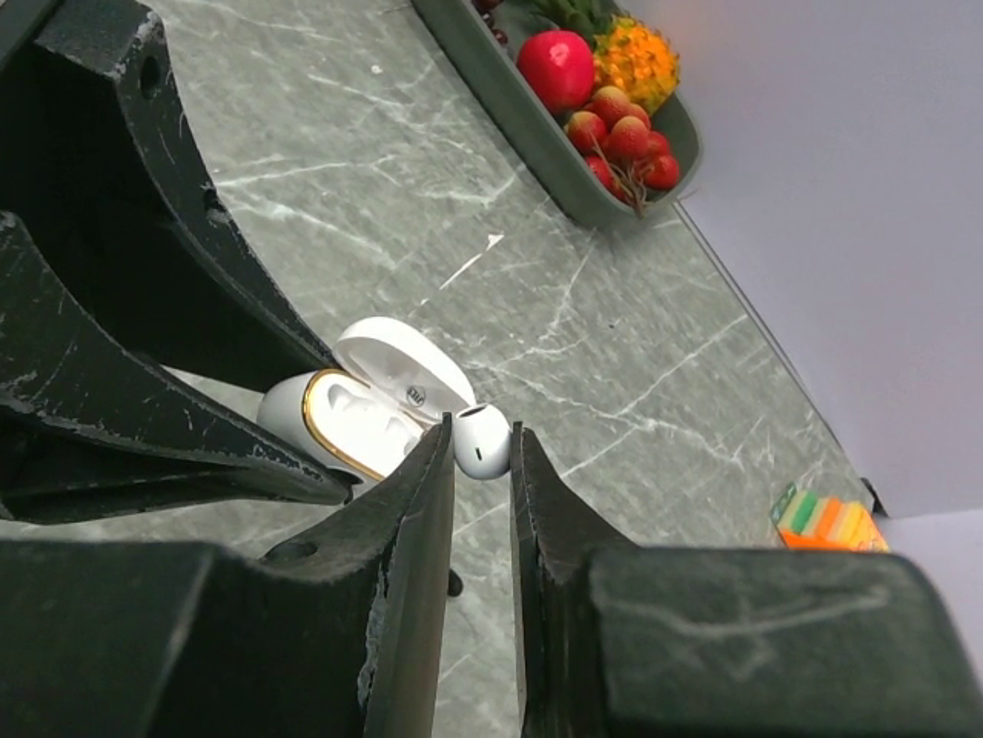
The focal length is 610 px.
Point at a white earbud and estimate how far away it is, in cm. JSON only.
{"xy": [483, 431], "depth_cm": 14.3}
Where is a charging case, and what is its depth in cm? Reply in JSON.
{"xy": [357, 415], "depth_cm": 16.5}
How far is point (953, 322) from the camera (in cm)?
67.5
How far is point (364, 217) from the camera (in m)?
0.46
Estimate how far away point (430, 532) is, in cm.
9.6
